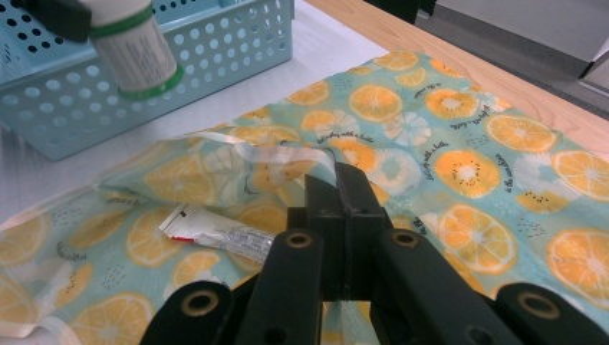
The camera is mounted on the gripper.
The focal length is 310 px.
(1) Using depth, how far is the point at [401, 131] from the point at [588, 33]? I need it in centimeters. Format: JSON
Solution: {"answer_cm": 143.1}
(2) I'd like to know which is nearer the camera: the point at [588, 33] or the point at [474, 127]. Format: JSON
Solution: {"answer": "point at [474, 127]"}
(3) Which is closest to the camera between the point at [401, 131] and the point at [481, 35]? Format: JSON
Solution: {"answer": "point at [401, 131]"}
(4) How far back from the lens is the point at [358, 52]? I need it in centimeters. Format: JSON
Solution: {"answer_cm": 36.8}
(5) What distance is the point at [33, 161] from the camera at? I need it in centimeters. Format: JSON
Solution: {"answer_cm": 28.9}
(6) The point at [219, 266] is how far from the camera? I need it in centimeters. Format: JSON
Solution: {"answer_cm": 21.5}
